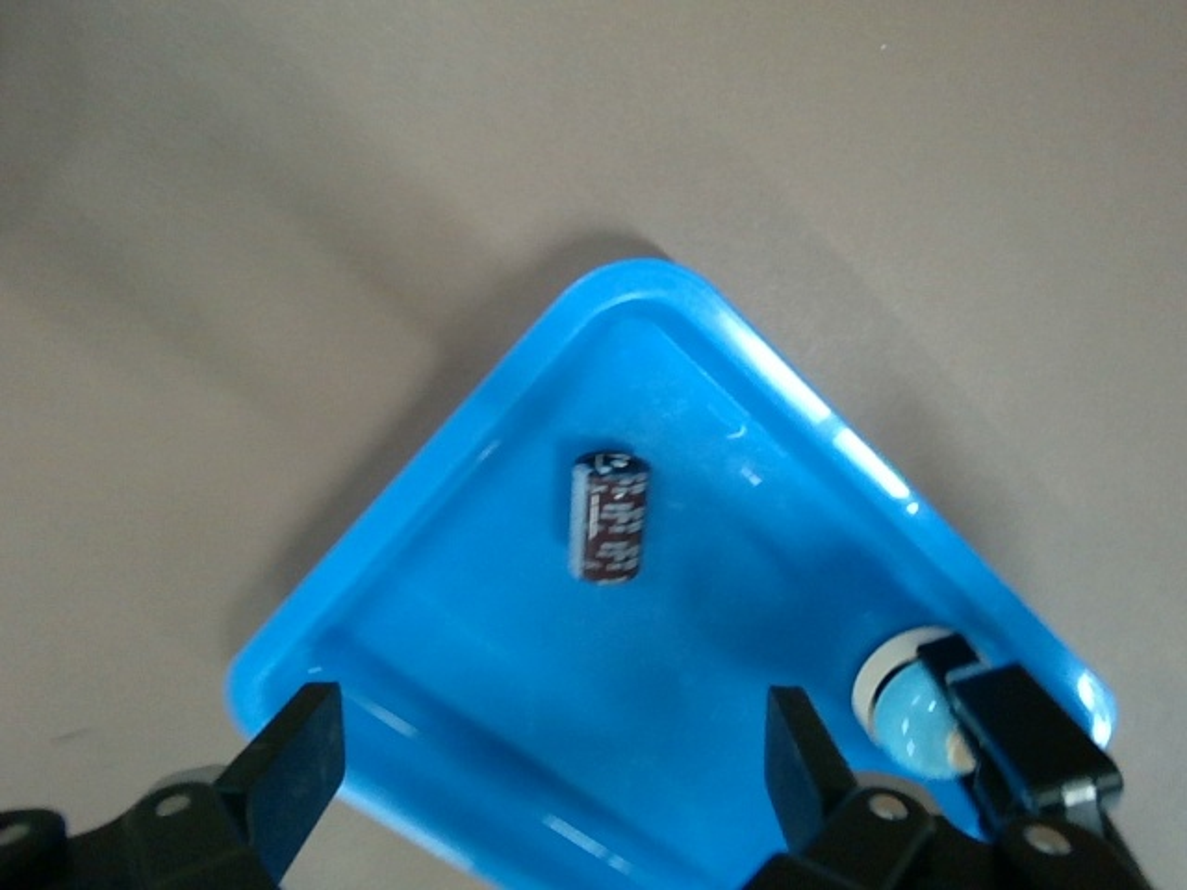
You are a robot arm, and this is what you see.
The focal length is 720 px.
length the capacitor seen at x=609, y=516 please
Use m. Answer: 0.052 m
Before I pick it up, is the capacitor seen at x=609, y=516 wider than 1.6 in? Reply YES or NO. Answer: NO
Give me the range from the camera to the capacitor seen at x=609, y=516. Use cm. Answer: 27.1 cm
